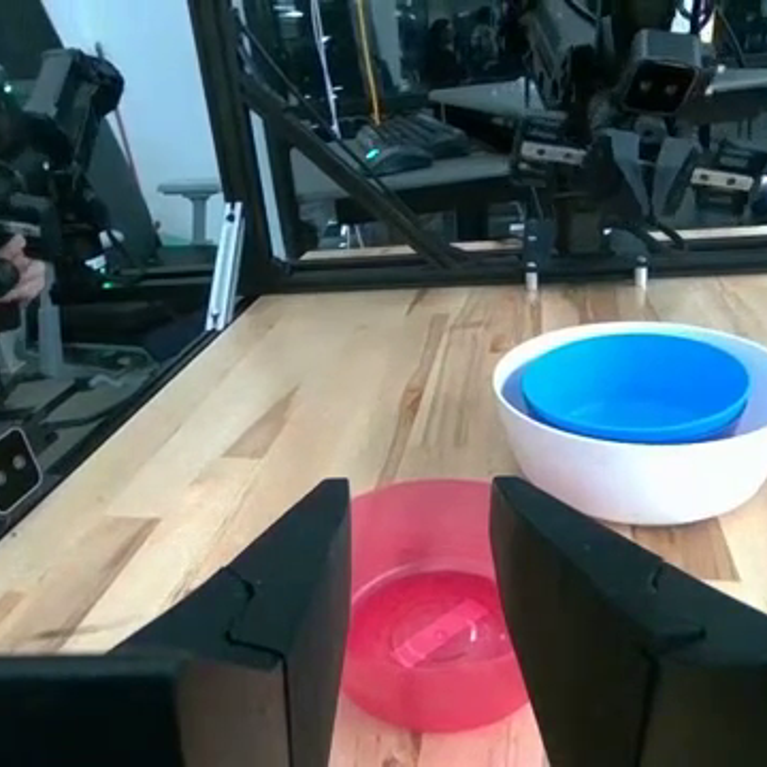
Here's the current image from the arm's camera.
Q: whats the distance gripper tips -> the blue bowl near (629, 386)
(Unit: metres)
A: 0.369
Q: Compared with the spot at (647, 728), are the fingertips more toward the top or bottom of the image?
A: top
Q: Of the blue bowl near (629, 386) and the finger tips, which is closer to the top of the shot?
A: the blue bowl near (629, 386)
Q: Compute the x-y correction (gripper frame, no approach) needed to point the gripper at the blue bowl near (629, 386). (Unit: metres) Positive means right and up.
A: (0.160, -0.098)
